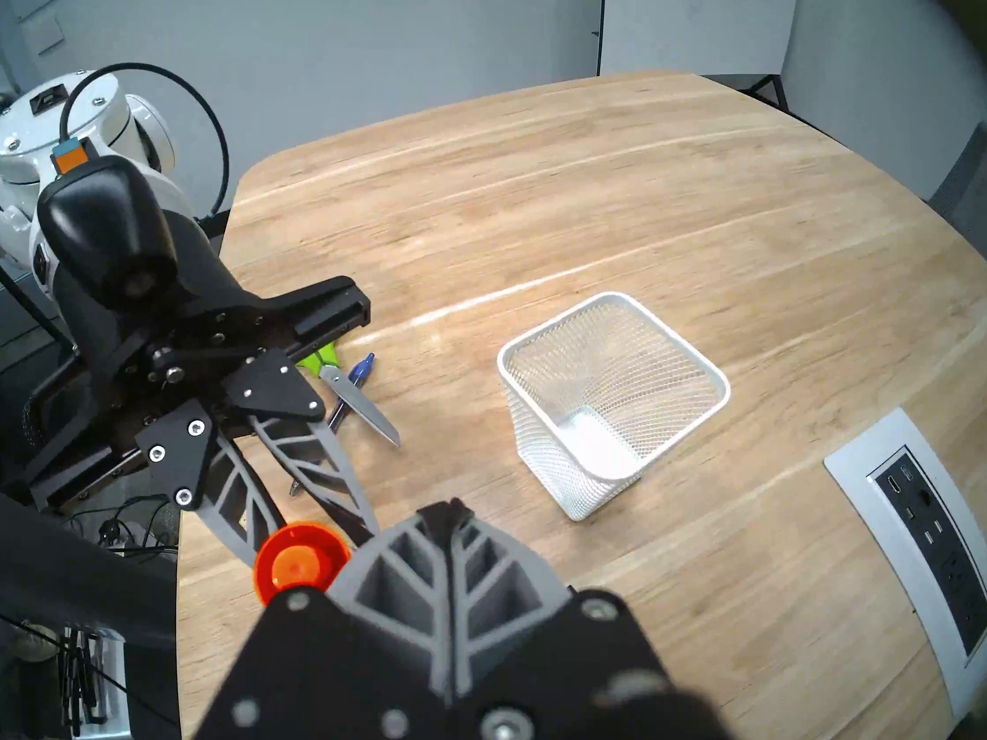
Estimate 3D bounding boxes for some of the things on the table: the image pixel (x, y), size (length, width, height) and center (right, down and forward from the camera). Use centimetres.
white mesh basket: [597, 392]; [10.0, 9.8, 11.1]; [6.3, 3.3, 27.6] cm

